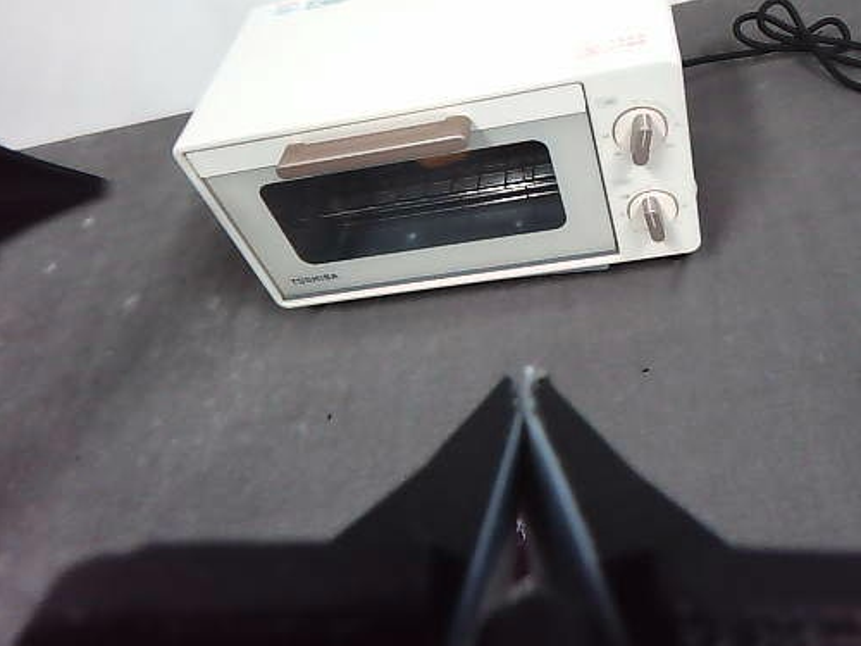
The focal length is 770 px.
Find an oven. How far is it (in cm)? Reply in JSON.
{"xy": [450, 124], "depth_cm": 51.5}
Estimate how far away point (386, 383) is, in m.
0.61
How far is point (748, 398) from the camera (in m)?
0.54
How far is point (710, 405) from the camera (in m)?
0.54
